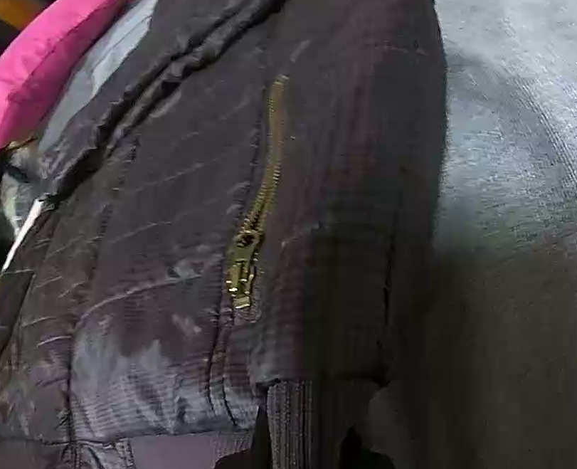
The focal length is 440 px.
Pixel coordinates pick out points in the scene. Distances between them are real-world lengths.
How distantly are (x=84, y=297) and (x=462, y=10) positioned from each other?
266 millimetres

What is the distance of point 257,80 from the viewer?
0.805 feet

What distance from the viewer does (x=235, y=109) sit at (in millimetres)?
244

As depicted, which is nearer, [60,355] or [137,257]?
[137,257]

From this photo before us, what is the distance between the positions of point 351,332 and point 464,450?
0.051 meters

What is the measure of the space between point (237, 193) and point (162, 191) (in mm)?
79

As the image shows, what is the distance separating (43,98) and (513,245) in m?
0.805

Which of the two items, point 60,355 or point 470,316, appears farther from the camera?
point 60,355

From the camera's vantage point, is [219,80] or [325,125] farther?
[219,80]

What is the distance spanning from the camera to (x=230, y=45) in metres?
0.299

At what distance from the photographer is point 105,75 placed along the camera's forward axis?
660mm

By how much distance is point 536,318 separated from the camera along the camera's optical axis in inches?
4.20

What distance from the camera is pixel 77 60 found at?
0.680m

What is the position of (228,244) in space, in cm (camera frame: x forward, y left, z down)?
(17.5, 2.4, 0.4)

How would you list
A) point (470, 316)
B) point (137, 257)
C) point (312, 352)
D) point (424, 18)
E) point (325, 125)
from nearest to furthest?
point (312, 352)
point (470, 316)
point (325, 125)
point (424, 18)
point (137, 257)

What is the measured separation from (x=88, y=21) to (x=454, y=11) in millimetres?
626

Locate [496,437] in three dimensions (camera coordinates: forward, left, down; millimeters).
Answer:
(101, -58, 54)

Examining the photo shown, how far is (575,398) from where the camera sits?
0.090 metres

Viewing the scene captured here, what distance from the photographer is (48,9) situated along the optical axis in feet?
2.109

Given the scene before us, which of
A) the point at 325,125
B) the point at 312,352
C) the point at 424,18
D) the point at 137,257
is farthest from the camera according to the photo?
the point at 137,257

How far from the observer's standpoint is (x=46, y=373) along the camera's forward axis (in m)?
0.261

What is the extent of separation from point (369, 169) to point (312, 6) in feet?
0.529

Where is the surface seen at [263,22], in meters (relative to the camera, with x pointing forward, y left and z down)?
(0.285, 0.018, -0.151)
